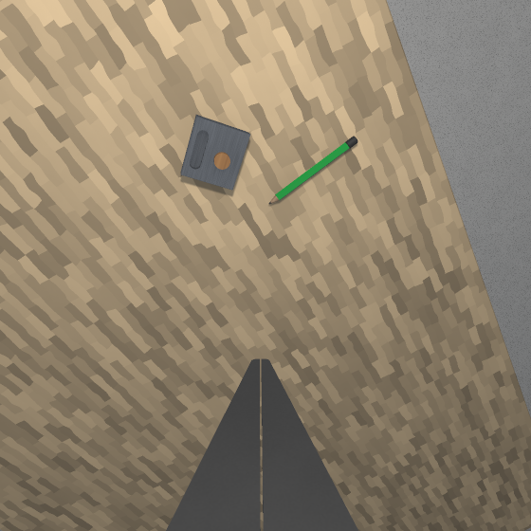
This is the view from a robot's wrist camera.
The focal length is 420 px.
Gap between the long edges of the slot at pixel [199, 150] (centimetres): 1.3 centimetres
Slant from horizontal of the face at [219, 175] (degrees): 0 deg
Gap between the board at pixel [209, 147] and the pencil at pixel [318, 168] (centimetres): 4.9 centimetres
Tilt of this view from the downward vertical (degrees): 28 deg
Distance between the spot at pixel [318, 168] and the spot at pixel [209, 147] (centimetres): 13.0 centimetres
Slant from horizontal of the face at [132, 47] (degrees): 0 deg
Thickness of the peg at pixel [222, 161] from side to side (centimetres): 1.8 centimetres
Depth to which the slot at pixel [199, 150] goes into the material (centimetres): 0.7 centimetres
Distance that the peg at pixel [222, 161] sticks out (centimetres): 0.7 centimetres
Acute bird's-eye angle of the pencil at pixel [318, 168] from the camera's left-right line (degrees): 36 deg
